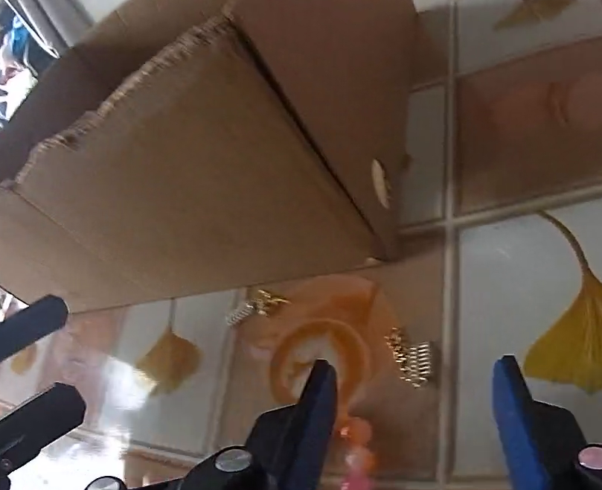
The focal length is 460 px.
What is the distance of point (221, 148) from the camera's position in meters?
0.136

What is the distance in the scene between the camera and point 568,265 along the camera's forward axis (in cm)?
13.0

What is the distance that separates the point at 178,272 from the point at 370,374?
0.105m

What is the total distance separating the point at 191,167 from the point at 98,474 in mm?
169

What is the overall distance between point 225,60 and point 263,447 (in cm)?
9.0

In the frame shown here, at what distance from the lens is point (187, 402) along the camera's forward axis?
0.195m

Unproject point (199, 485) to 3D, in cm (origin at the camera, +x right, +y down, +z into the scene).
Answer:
(-2.1, 4.2, 7.3)

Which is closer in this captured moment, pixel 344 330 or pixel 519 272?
pixel 519 272

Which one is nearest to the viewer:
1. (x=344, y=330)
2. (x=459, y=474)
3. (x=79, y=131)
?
(x=459, y=474)

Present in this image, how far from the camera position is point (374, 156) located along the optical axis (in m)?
0.172

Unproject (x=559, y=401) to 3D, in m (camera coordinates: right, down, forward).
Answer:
(0.072, 0.046, 0.111)

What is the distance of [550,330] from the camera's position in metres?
0.124

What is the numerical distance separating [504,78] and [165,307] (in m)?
0.210

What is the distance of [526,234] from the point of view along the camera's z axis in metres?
0.147

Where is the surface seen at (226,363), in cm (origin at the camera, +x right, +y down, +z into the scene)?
(-3.4, 5.0, 19.4)

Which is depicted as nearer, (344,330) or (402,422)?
(402,422)

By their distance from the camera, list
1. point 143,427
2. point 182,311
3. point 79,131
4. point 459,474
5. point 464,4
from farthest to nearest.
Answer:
point 464,4 → point 182,311 → point 143,427 → point 79,131 → point 459,474

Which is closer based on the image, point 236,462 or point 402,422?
point 236,462

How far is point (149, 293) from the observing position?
239 mm

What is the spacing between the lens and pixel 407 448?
13.2 centimetres

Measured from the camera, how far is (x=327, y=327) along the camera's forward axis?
17.5 cm

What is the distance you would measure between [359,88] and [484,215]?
0.225ft

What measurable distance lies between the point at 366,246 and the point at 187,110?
82 mm
